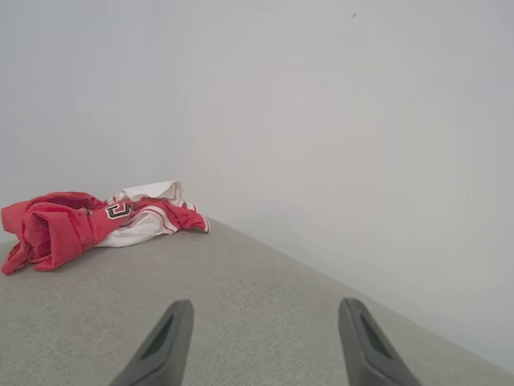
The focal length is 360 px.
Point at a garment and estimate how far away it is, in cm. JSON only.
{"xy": [61, 224], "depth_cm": 43.8}
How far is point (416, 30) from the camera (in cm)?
47.6
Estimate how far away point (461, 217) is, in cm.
50.6
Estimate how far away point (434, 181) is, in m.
0.516
